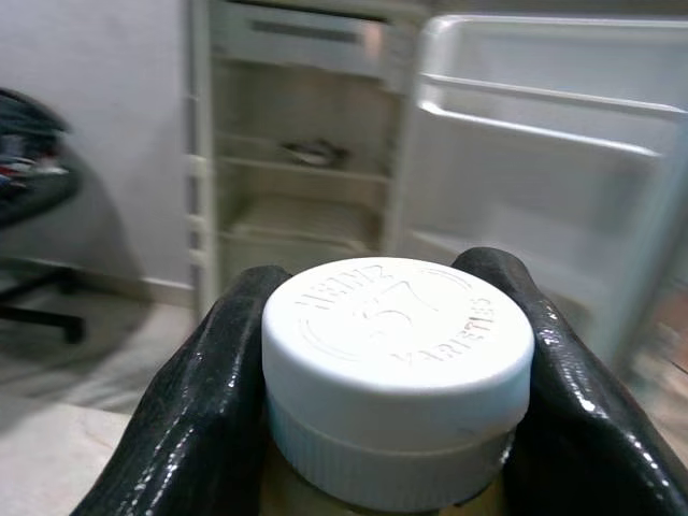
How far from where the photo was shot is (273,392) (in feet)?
0.200

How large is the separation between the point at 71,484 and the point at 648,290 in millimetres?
1069

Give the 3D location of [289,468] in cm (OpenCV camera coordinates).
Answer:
(-0.8, 3.2, 6.3)

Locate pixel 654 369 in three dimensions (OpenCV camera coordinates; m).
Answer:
(0.411, 0.154, 0.565)

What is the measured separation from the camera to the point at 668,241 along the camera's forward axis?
473 millimetres

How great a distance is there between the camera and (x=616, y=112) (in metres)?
0.477

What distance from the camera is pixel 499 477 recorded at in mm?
65

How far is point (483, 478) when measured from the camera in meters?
0.061

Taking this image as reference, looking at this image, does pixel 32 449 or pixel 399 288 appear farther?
pixel 32 449

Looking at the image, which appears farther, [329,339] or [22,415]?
[22,415]

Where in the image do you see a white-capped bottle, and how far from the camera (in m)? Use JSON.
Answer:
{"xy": [399, 364], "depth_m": 0.056}

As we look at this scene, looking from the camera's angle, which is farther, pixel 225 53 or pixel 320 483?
pixel 225 53

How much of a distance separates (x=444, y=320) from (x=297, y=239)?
88.9 centimetres

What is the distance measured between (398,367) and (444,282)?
22 millimetres

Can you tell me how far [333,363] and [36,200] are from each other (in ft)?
4.067

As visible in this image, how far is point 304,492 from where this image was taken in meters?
0.062

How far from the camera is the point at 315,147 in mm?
941

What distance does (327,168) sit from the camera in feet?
2.956
